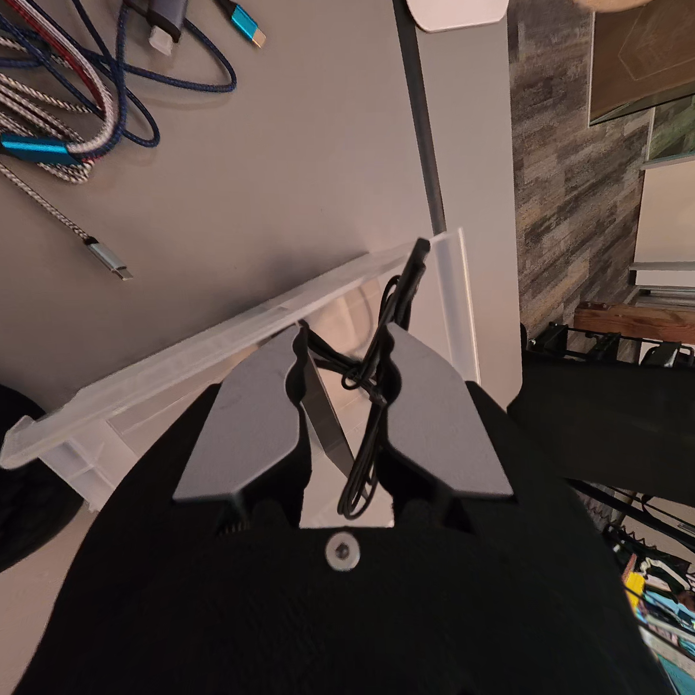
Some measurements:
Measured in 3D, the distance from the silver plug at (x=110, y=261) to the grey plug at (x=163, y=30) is 13.7 centimetres.
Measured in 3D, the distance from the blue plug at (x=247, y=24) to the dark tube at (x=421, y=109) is 17.9 centimetres.
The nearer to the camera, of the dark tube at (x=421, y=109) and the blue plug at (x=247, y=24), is the blue plug.
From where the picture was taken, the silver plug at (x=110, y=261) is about 17.5 centimetres away.
